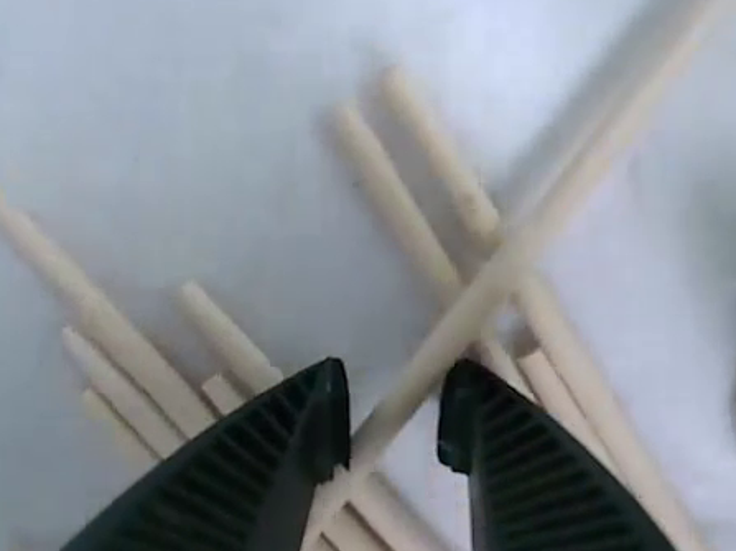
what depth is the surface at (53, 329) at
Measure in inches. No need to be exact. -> 6 inches.
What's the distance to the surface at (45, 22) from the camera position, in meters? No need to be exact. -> 0.14 meters or so.
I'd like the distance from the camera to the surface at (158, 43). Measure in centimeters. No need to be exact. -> Approximately 14 centimeters.
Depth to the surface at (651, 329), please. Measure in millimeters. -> Estimated at 139 millimeters.
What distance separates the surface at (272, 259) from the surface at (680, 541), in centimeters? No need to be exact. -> 10 centimeters or so.
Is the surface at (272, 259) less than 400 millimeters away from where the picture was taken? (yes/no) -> yes
